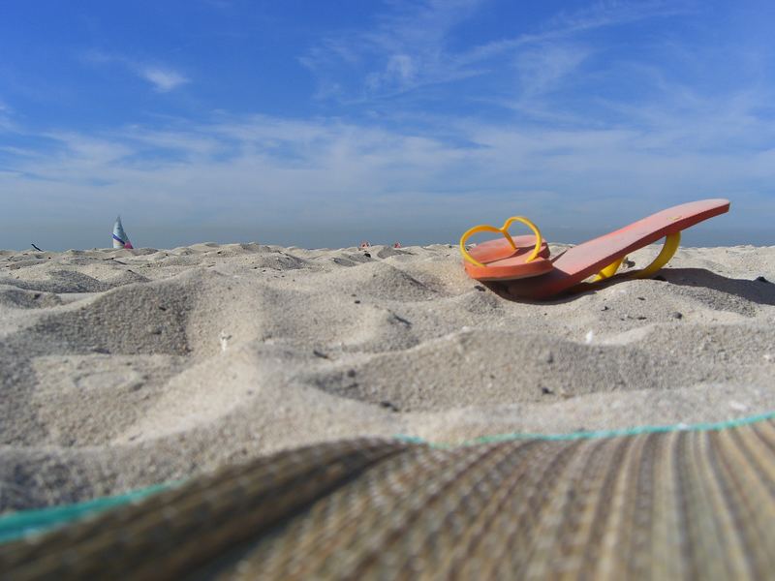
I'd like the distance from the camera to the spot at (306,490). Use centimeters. 50.1
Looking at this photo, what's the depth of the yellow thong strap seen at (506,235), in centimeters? 104.3
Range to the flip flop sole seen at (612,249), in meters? 0.959
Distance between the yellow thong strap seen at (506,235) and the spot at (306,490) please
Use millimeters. 593
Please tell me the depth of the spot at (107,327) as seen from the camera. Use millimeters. 778
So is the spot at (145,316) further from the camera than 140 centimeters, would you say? No
